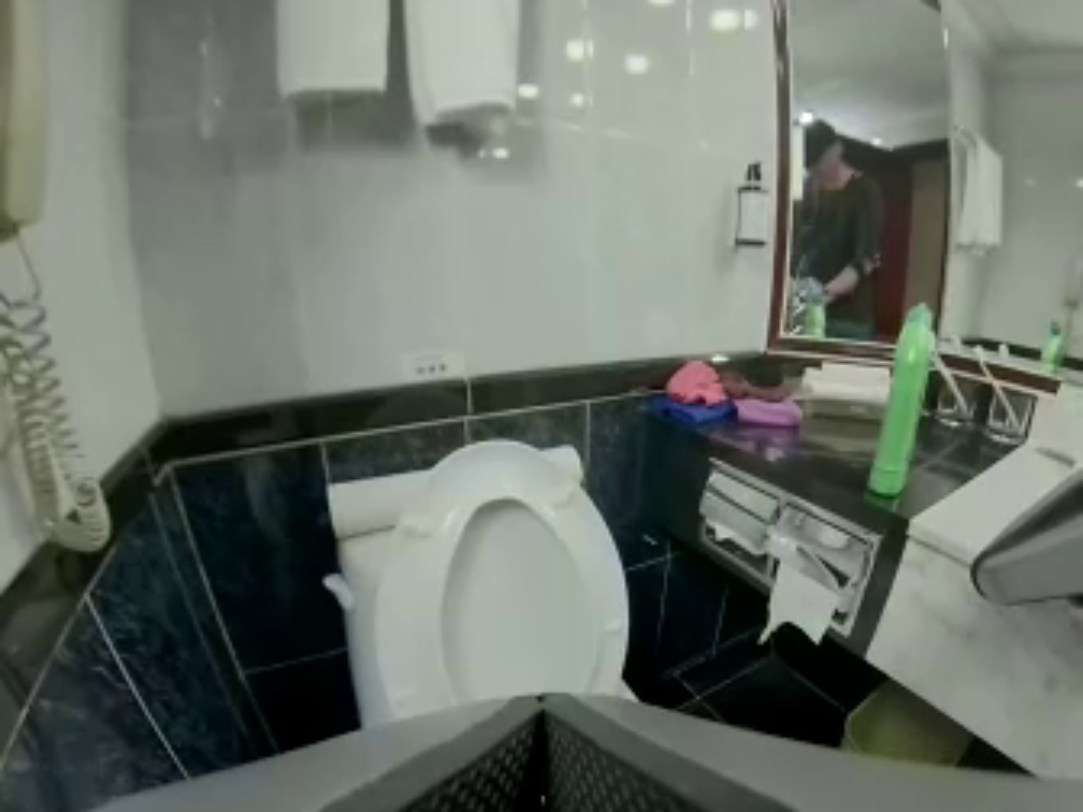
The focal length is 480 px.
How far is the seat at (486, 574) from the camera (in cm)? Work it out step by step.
Actual span: about 31.1 cm
Edges: (382, 587), (616, 559)
Span in the image = sqrt((616 - 382)^2 + (587 - 559)^2) = 236 px
Depth = focal length * actual span / span in the image = 480 * 31.1 / 236 = 63.3 cm
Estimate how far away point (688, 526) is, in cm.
87.6
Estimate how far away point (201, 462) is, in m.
0.624
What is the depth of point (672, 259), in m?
0.851
